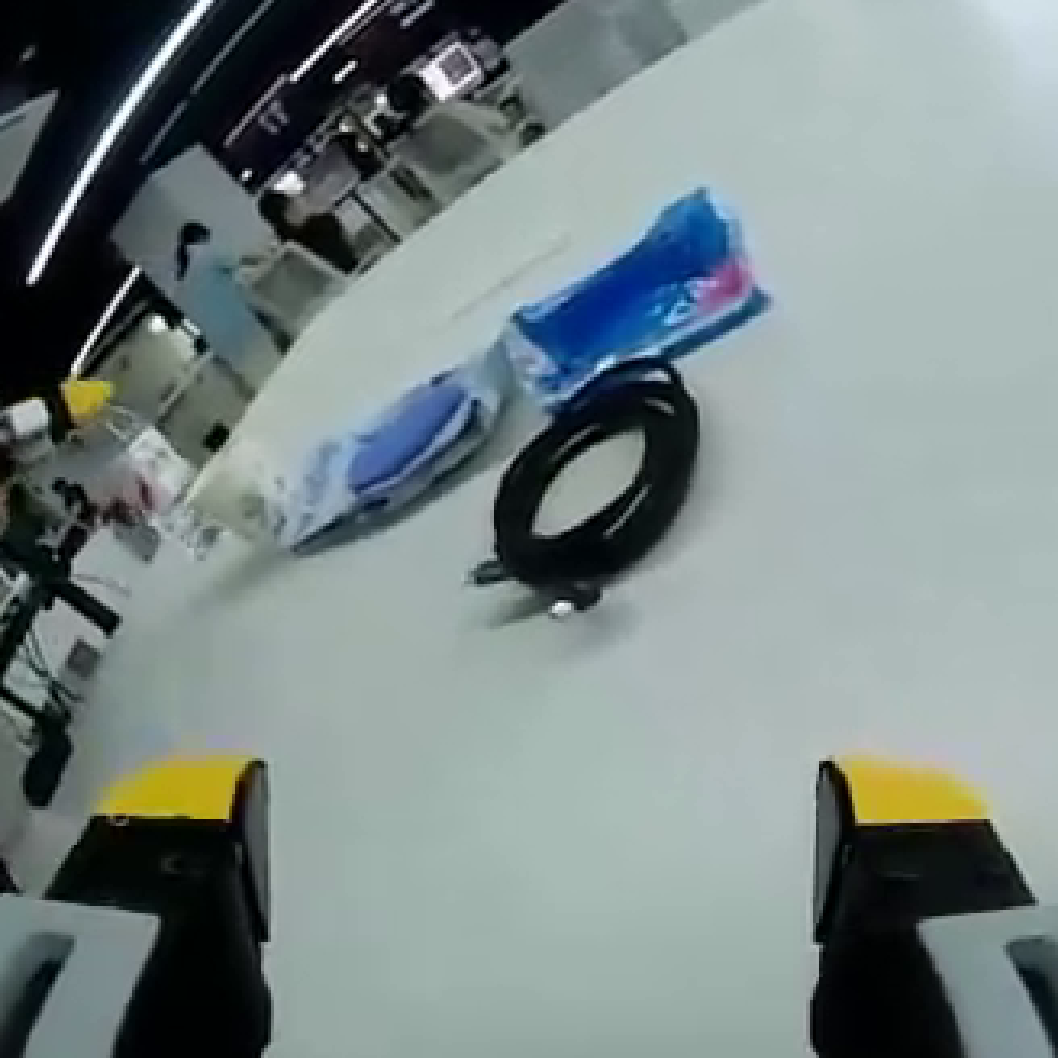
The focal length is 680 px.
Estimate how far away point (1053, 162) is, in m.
0.209
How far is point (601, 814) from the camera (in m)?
0.172
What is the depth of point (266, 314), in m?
3.726
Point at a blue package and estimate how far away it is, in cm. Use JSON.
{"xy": [678, 288], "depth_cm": 32.7}
